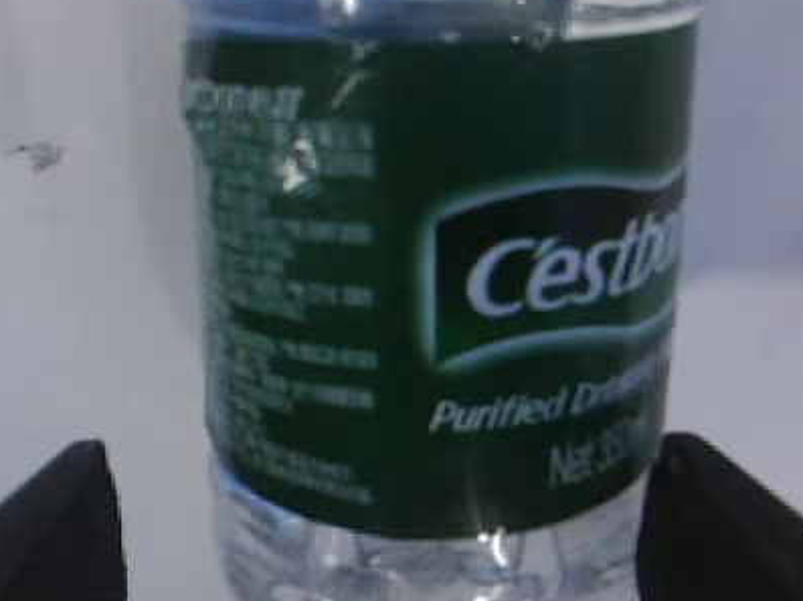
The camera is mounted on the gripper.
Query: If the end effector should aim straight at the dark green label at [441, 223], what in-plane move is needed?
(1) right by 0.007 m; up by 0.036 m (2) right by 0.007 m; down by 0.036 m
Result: 1
